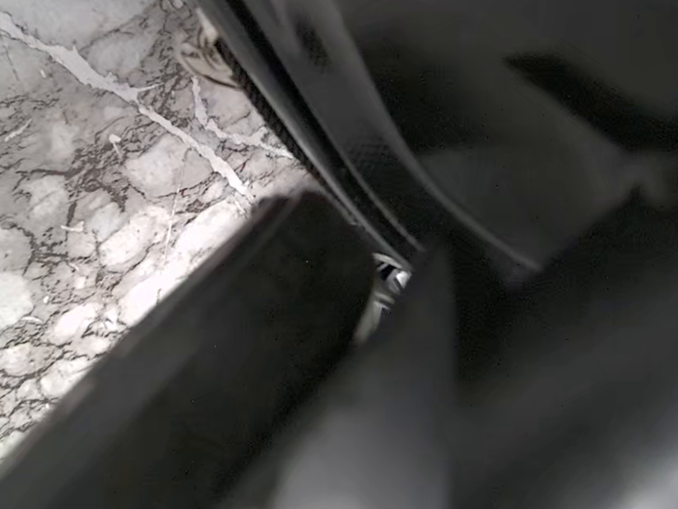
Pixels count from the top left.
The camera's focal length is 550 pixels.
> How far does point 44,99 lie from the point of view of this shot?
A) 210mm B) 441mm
A)
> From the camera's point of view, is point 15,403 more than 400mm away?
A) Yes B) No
B)
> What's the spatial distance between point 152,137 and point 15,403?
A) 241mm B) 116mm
B)
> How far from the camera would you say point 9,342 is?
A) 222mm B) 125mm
A)
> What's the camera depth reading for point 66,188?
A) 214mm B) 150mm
A)
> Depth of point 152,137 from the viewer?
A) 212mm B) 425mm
A)
